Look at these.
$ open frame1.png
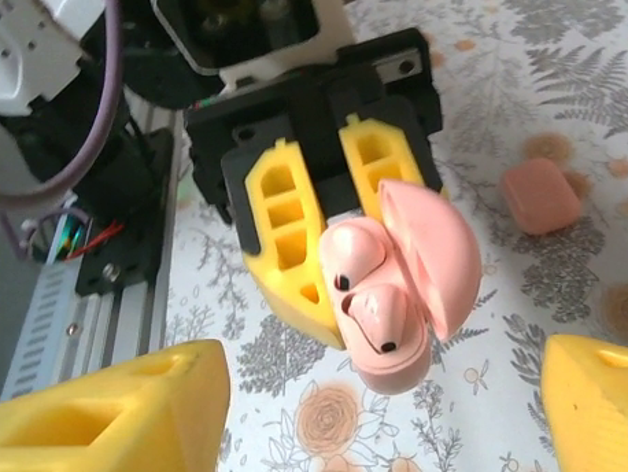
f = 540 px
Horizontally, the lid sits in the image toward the right.
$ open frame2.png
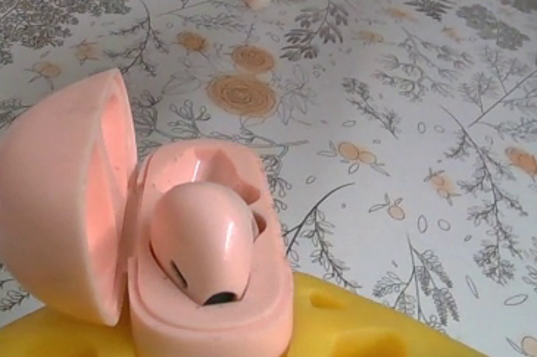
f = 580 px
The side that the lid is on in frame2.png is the left.
